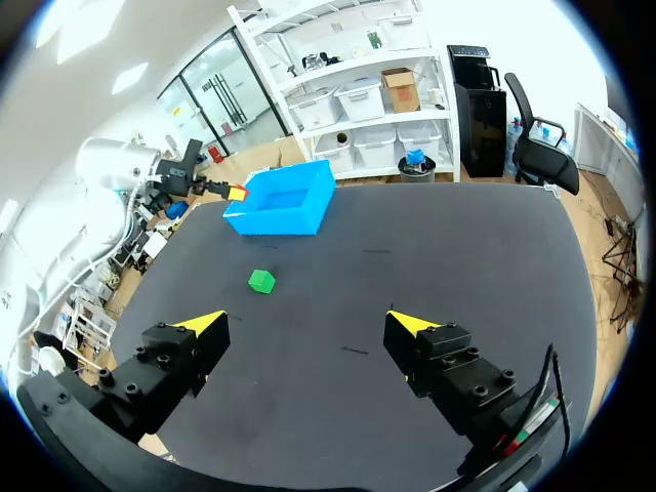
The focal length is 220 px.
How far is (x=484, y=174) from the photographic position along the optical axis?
1.23m

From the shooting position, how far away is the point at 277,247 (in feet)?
1.44

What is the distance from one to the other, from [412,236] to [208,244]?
0.51 m

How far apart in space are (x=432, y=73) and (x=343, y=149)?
99.3cm

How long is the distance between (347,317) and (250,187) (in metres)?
0.42

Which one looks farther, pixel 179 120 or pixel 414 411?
pixel 179 120

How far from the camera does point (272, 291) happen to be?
36.3 centimetres

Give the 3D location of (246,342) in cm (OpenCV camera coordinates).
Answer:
(-11.2, 16.7, 31.0)

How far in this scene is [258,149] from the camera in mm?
3396

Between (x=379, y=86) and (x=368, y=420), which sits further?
(x=379, y=86)

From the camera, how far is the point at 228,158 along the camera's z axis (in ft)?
12.58

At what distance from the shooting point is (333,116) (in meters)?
1.27

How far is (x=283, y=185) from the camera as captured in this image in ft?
1.82

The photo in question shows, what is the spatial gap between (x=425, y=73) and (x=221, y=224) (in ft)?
5.72

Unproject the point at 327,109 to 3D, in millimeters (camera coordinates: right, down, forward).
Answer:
(74, -850, 1230)

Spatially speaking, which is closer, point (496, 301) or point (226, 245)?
point (496, 301)

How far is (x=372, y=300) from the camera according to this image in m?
0.28

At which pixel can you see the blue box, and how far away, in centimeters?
(282,200), 55.1 centimeters
